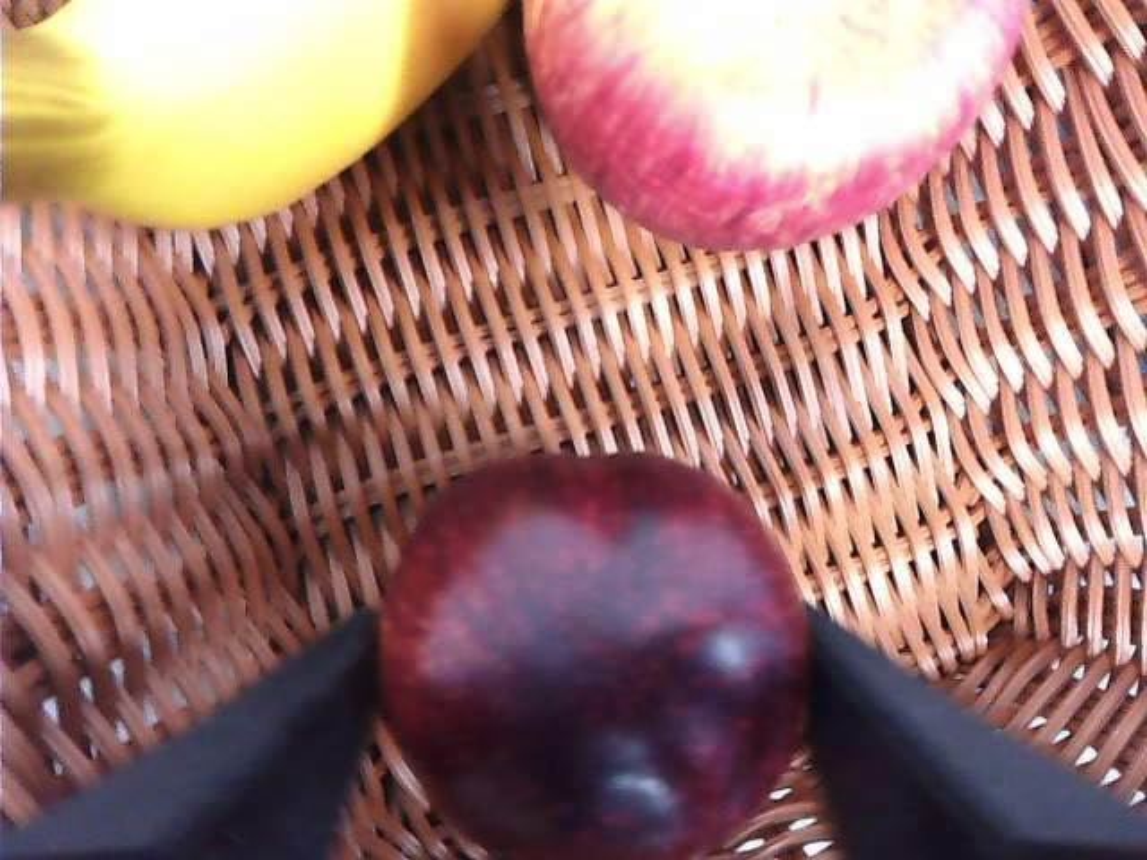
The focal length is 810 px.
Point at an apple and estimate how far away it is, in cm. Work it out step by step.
Pixel: (595, 662)
Opposite edges: (382, 657), (807, 657)
Apparent size = 807 - 382 = 425 px
True size ≈ 5.3 cm
Depth = focal length * true size / apparent size = 810 * 5.3 / 425 = 10.1 cm
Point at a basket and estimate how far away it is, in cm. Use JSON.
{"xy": [241, 404], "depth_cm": 15.2}
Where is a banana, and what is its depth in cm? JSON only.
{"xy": [156, 111], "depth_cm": 9.7}
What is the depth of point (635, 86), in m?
0.11
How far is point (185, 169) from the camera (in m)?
0.11
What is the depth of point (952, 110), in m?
0.10
